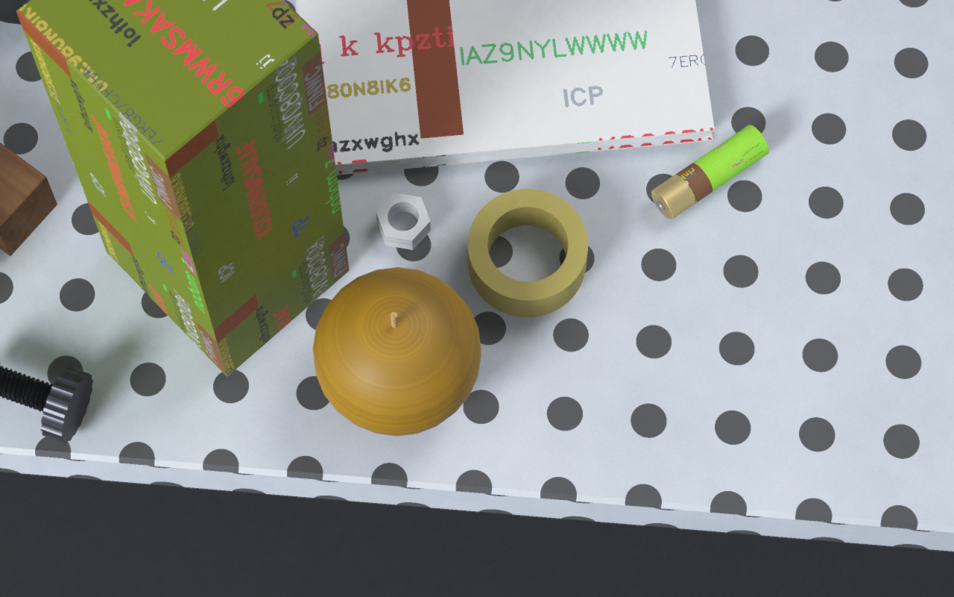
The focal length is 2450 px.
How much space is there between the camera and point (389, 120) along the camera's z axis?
997 mm

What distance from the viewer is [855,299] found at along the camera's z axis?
981 millimetres

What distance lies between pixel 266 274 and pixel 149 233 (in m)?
0.054

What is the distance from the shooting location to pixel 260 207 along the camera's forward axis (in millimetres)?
863

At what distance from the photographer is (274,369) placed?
0.970 meters

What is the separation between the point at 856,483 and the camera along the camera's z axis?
95.3 cm

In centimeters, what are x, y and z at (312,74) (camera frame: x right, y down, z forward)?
(-5.4, -7.4, 81.1)

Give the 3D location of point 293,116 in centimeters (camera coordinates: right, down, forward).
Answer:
(-6.2, -6.1, 82.5)

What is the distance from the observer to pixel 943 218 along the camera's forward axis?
3.258ft

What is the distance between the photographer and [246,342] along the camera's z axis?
955 millimetres

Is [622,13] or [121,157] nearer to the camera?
[121,157]

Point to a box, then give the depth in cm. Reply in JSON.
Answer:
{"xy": [200, 155], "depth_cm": 79.2}

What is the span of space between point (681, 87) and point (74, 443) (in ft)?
0.932

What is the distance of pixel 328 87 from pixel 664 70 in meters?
0.138

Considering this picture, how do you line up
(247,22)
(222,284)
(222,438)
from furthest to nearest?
(222,438) → (222,284) → (247,22)

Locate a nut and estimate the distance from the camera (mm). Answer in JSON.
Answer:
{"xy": [400, 206], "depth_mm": 988}

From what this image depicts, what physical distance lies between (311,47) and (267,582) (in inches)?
39.08

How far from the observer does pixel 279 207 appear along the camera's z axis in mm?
876

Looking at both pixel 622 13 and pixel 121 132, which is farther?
pixel 622 13
